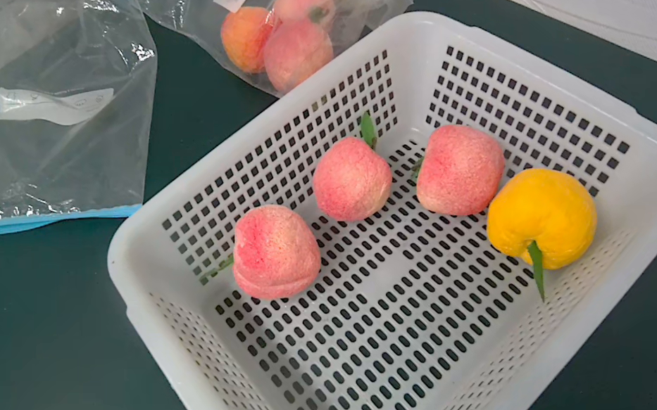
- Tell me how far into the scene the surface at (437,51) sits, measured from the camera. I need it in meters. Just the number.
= 0.449
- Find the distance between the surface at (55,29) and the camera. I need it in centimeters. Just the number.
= 63.5
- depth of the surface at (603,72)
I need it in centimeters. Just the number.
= 56.2
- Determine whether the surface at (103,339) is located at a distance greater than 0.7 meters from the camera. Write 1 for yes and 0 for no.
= 0
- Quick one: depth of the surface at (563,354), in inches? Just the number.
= 10.7
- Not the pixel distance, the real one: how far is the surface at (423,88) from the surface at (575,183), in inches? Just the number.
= 6.3
